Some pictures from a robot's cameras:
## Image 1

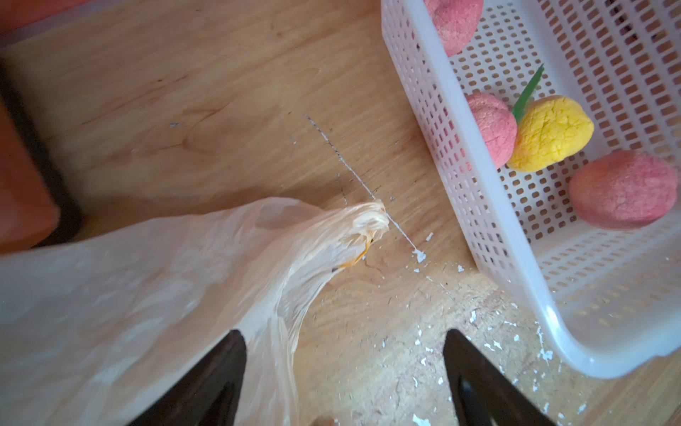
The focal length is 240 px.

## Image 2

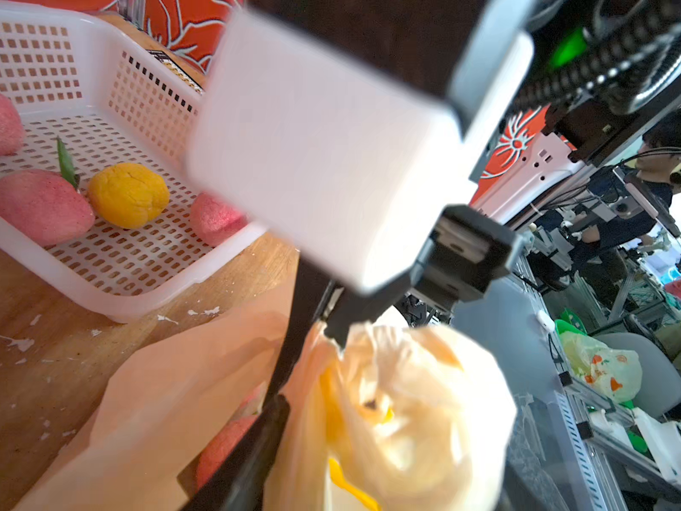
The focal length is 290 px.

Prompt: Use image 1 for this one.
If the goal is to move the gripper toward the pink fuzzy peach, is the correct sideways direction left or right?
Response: Right

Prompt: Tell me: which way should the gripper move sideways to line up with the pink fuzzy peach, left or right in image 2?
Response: Left

